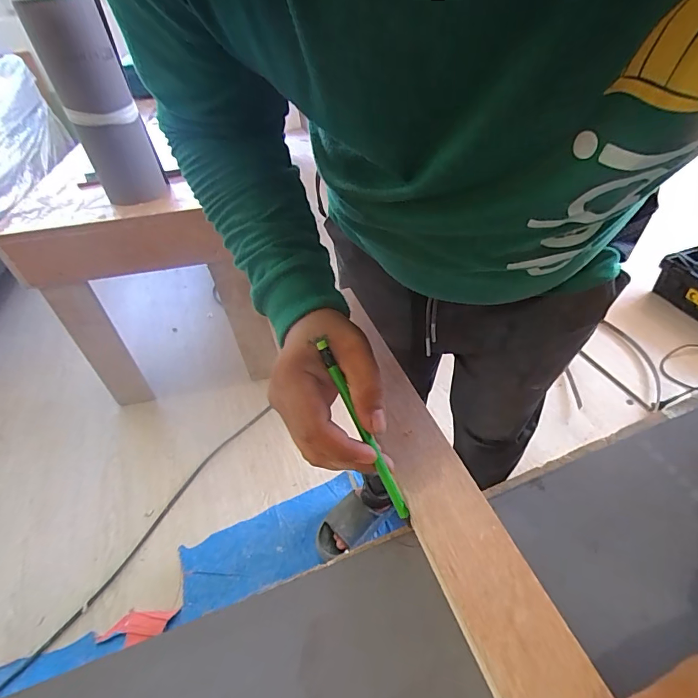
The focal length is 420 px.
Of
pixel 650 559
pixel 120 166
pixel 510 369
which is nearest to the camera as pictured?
pixel 650 559

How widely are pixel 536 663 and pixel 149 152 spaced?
132.4cm

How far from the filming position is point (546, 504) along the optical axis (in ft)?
0.960

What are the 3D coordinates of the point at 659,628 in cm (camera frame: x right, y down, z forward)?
(18.0, 16.2, 23.1)

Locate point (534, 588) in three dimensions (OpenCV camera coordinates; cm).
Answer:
(10.9, 14.1, 23.8)

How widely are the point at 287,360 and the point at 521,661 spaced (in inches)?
8.51

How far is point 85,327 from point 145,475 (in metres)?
0.468

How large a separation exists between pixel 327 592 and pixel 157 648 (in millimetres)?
103

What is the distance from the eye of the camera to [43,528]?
1.180 metres

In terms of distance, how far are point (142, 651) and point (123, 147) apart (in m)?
1.169

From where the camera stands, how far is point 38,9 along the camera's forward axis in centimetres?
92.0

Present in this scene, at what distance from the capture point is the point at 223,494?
1.174 meters

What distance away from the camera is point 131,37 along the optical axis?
0.296 metres

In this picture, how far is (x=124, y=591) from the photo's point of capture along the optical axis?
1.017 m

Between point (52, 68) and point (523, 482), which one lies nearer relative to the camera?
point (523, 482)

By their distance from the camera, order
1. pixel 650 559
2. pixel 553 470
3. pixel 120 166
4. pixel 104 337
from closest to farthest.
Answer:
pixel 650 559 < pixel 553 470 < pixel 120 166 < pixel 104 337

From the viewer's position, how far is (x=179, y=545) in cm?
107.3

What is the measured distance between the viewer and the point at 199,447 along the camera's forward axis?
131.3 centimetres

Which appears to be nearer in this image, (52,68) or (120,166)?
(52,68)

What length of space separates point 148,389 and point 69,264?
0.578m

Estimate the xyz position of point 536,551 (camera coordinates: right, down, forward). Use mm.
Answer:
(126, 136, 272)

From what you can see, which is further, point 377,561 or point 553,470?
point 553,470

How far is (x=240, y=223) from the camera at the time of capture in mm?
371
